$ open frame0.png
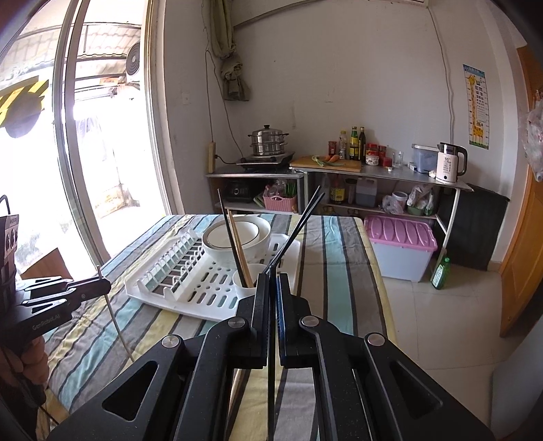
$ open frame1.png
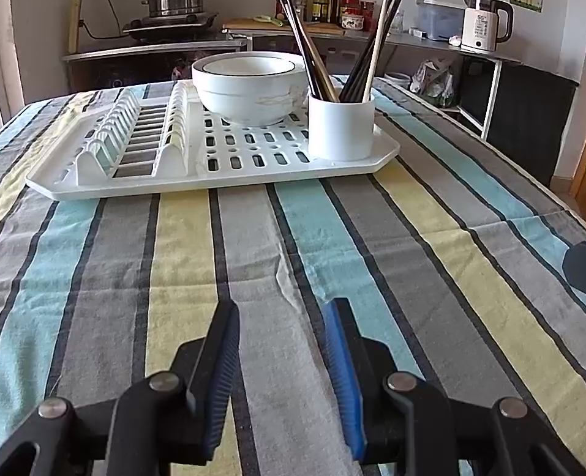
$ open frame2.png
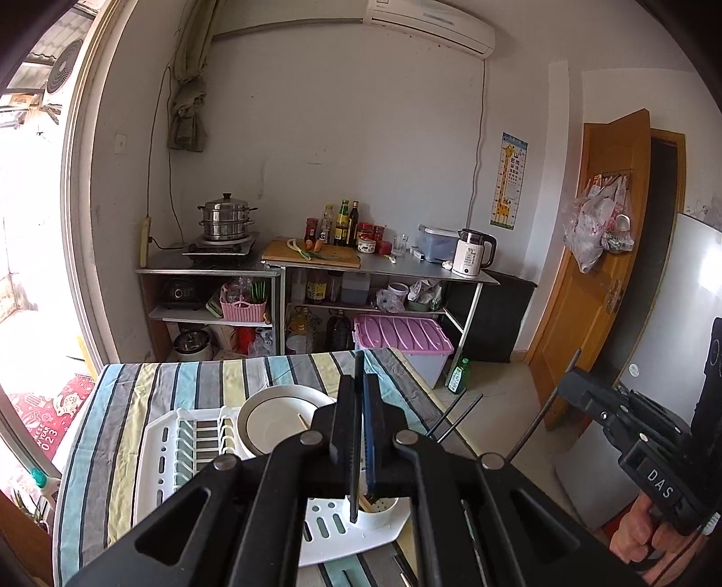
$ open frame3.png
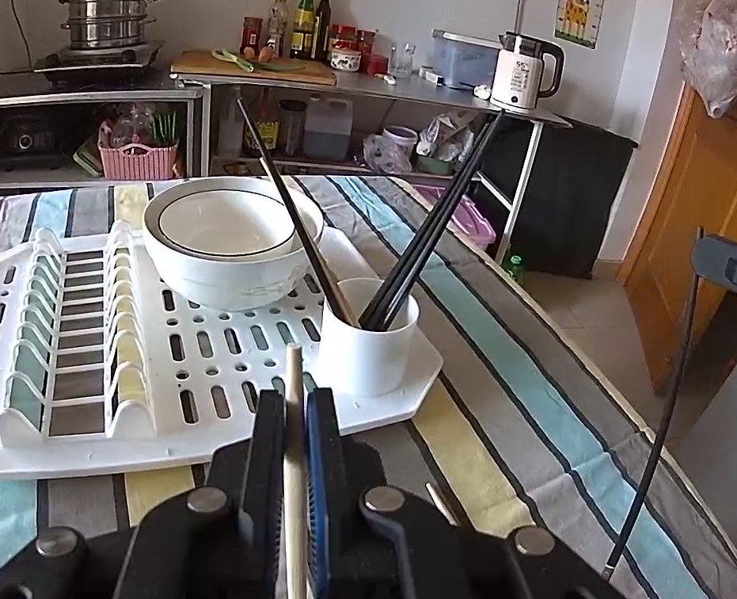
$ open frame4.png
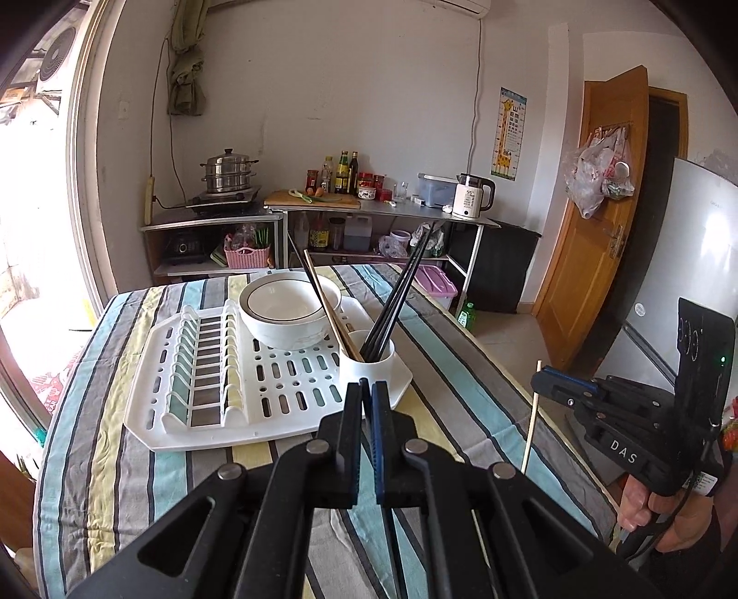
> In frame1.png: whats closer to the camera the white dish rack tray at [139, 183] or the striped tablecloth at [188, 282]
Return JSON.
{"result": "striped tablecloth"}
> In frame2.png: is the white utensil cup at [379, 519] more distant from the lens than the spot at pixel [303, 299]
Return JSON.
{"result": false}
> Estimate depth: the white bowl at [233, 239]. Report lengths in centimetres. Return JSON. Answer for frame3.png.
{"result_cm": 41.5}
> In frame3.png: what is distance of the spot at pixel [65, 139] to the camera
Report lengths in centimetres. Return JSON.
{"result_cm": 116.0}
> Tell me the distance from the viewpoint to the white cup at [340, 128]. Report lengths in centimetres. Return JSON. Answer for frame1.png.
{"result_cm": 34.1}
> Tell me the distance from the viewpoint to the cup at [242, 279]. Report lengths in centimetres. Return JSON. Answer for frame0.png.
{"result_cm": 33.8}
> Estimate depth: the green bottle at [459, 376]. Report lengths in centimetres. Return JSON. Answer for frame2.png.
{"result_cm": 151.7}
